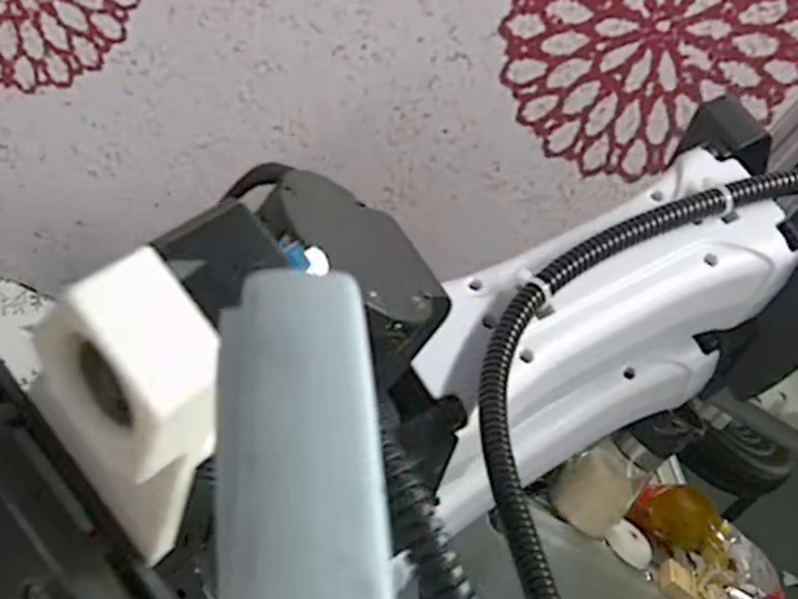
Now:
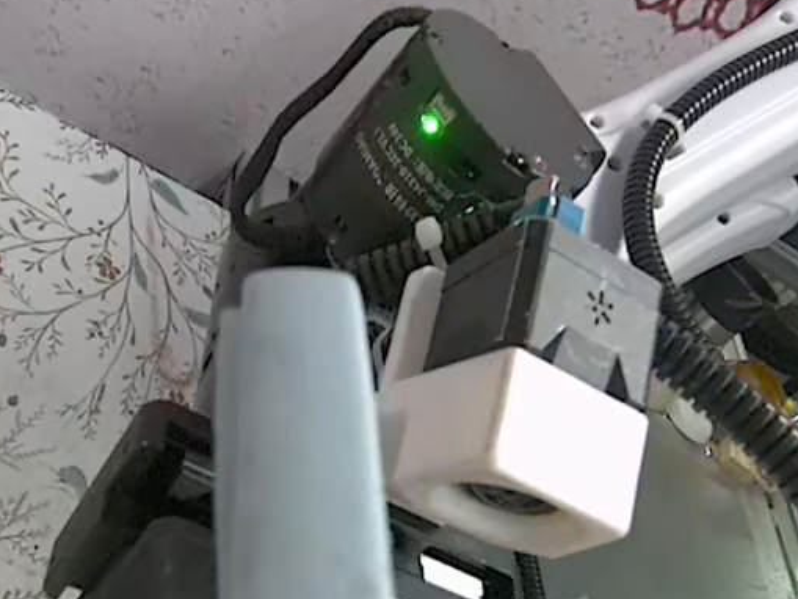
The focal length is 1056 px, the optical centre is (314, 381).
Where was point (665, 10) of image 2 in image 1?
[571, 157]
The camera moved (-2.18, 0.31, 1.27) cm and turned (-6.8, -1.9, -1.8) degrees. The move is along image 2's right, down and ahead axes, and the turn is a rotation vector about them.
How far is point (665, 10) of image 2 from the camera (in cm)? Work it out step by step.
Same point in image 1: (571, 157)
Lens distortion: small, but non-square pixels can throw off triangulation
Depth ~ 69.1 cm
